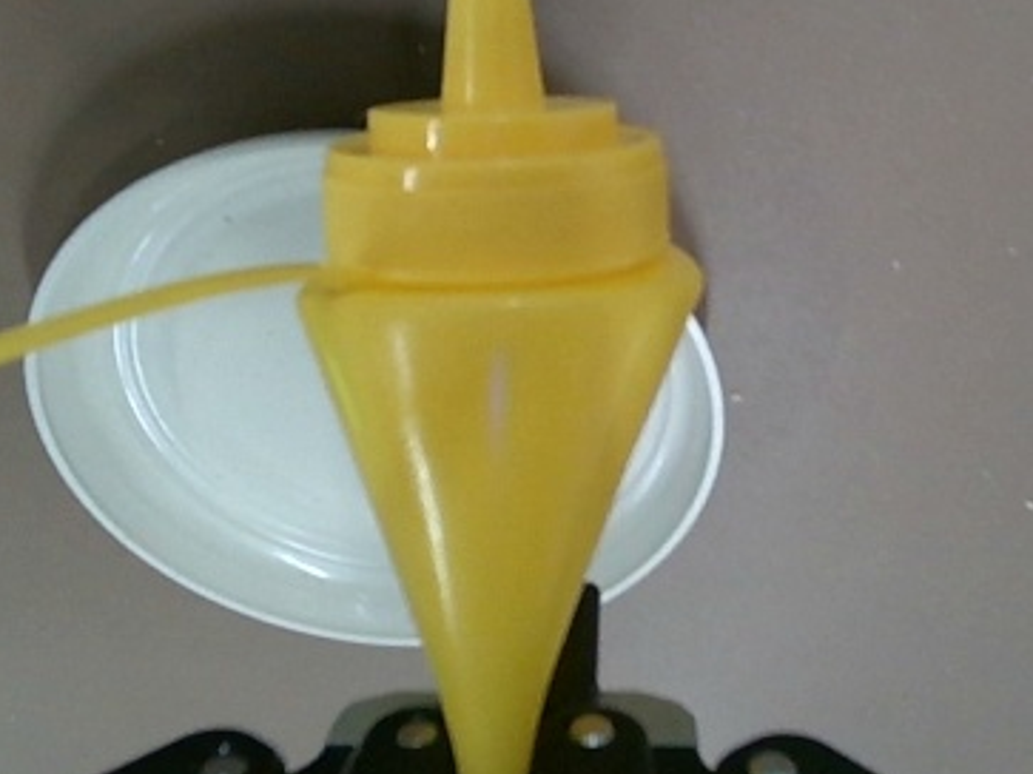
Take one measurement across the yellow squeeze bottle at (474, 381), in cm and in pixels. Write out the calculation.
Actual span ~ 3.5 cm
Opposite edges: (311, 337), (638, 426)
Span in pixels = sqrt((638 - 311)**2 + (426 - 337)**2) = 339 px
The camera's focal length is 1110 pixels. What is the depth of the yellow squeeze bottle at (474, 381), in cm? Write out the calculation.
Distance from the camera = focal length * actual span / span in pixels = 1110 * 3.5 / 339 = 11.5 cm
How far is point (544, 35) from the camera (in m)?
0.28
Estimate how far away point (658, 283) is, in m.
0.12
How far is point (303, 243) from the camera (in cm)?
29.9
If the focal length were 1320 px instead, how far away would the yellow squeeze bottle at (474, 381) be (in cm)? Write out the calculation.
Distance from the camera = focal length * actual span / span in pixels = 1320 * 3.5 / 339 = 13.6 cm
